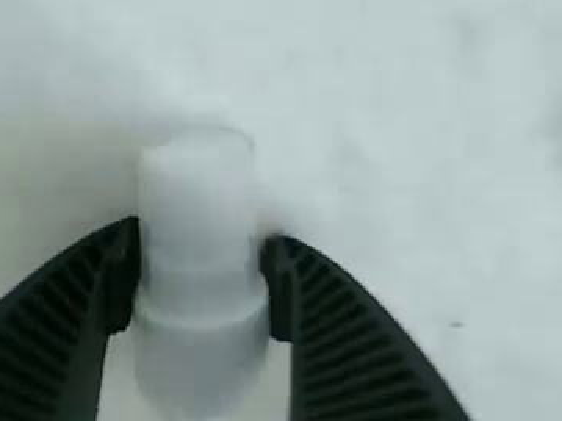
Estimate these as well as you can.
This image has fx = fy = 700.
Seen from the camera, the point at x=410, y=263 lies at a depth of 14.4 cm.
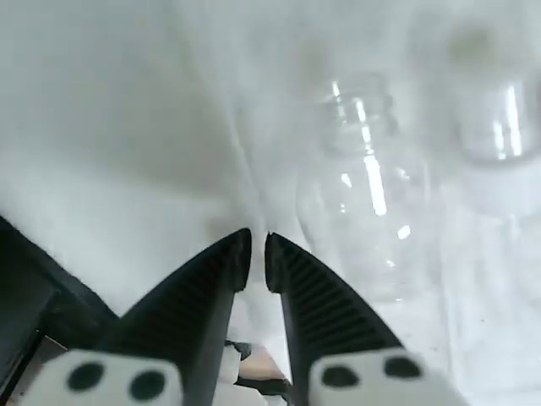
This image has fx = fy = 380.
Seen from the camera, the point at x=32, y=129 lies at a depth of 12.9 cm.
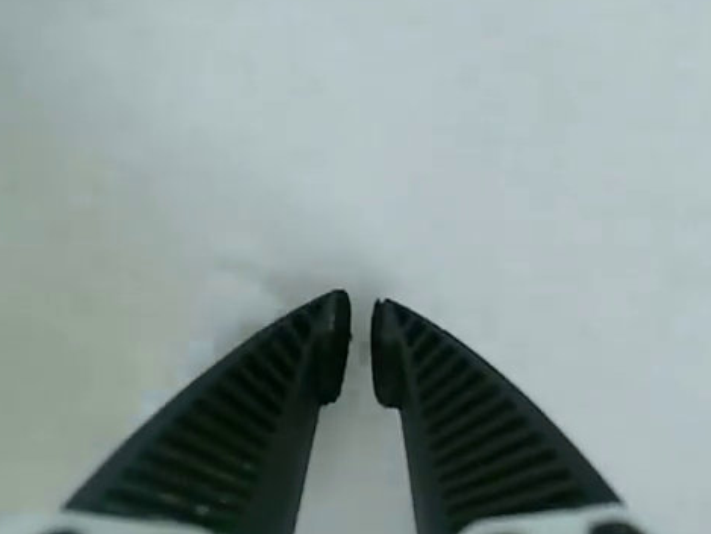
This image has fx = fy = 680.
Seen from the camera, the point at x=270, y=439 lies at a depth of 9.8 cm.
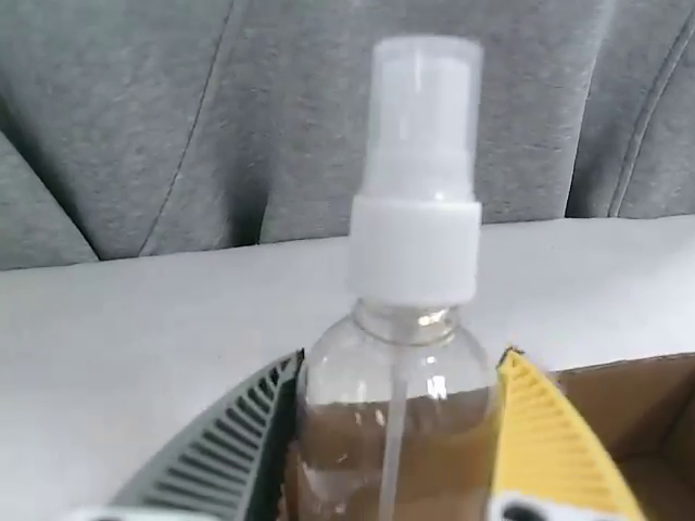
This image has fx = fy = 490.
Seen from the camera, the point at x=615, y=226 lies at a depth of 39.2 cm.
